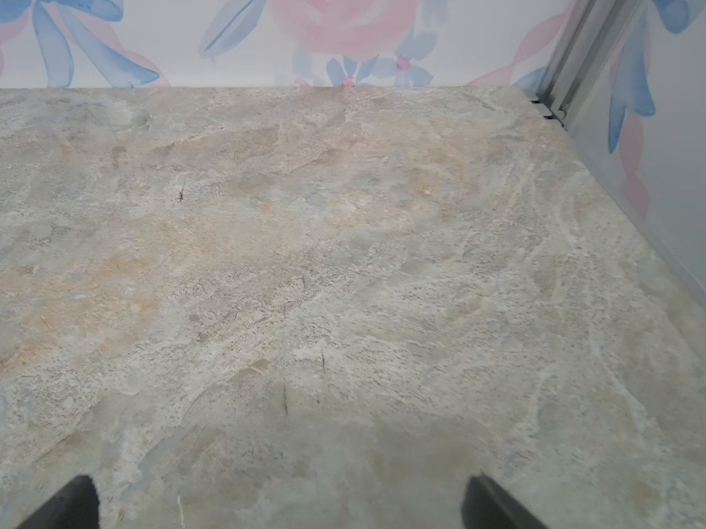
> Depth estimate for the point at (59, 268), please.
21.2 centimetres or so.
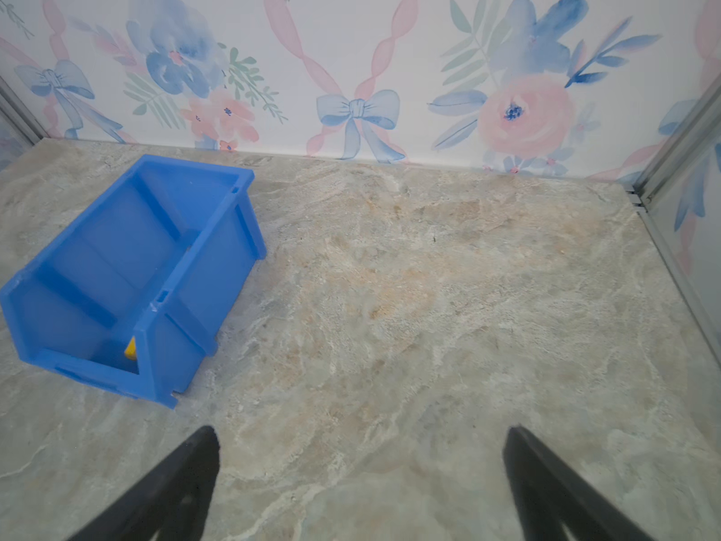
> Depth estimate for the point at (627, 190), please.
52.3 centimetres or so.
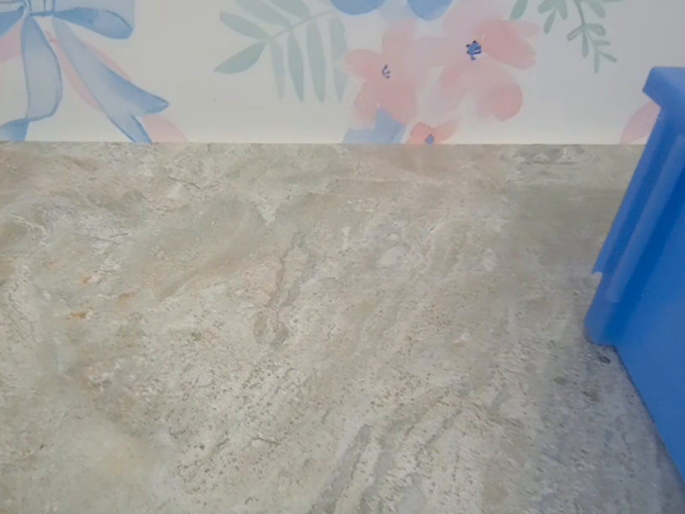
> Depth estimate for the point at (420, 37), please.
44.3 centimetres or so.
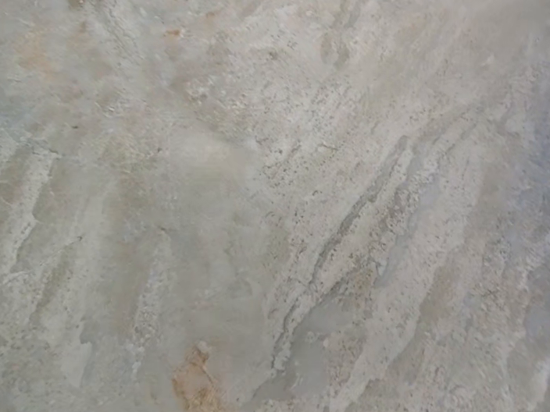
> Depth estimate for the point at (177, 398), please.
24.9 centimetres or so.
